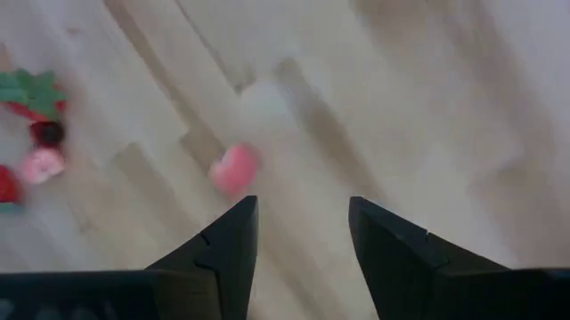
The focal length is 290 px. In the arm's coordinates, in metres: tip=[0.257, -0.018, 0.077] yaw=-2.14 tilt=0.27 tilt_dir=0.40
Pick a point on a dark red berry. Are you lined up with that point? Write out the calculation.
Dark red berry: pixel (48, 132)
Where the gripper would land: (329, 162)
Offset right in the picture ≈ -0.209 m
Offset up in the picture ≈ 0.016 m
Picture right, in the arm's axes = (cos(yaw), sin(yaw)) = (cos(-2.14), sin(-2.14)) = (-0.539, -0.842)
Picture up, in the arm's axes = (-sin(yaw), cos(yaw)) = (0.842, -0.539)
Move = offset right * picture right + offset up * picture up = -0.209 * (-0.539, -0.842) + 0.016 * (0.842, -0.539) = (0.126, 0.167) m
Goal = tip + move = (0.257, -0.018) + (0.126, 0.167) = (0.383, 0.149) m
Length of the move = sqrt(0.126^2 + 0.167^2) = 0.209 m
Lined up (within 0.02 m)? 0.209 >= 0.02, so no
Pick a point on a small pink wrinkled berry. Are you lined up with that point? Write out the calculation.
Small pink wrinkled berry: pixel (44, 164)
Where the gripper would land: (329, 162)
Offset right in the picture ≈ -0.227 m
Offset up in the picture ≈ -0.012 m
Picture right, in the arm's axes = (cos(yaw), sin(yaw)) = (cos(-2.14), sin(-2.14)) = (-0.539, -0.842)
Picture up, in the arm's axes = (-sin(yaw), cos(yaw)) = (0.842, -0.539)
Move = offset right * picture right + offset up * picture up = -0.227 * (-0.539, -0.842) + (-0.012) * (0.842, -0.539) = (0.112, 0.198) m
Goal = tip + move = (0.257, -0.018) + (0.112, 0.198) = (0.369, 0.180) m
Length of the move = sqrt(0.112^2 + 0.198^2) = 0.227 m
Lined up (within 0.02 m)? 0.227 >= 0.02, so no
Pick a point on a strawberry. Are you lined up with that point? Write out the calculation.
Strawberry: pixel (32, 96)
Where the gripper would land: (329, 162)
Offset right in the picture ≈ -0.211 m
Offset up in the picture ≈ 0.042 m
Picture right, in the arm's axes = (cos(yaw), sin(yaw)) = (cos(-2.14), sin(-2.14)) = (-0.539, -0.842)
Picture up, in the arm's axes = (-sin(yaw), cos(yaw)) = (0.842, -0.539)
Move = offset right * picture right + offset up * picture up = -0.211 * (-0.539, -0.842) + 0.042 * (0.842, -0.539) = (0.149, 0.155) m
Goal = tip + move = (0.257, -0.018) + (0.149, 0.155) = (0.406, 0.137) m
Length of the move = sqrt(0.149^2 + 0.155^2) = 0.215 m
Lined up (within 0.02 m)? 0.215 >= 0.02, so no
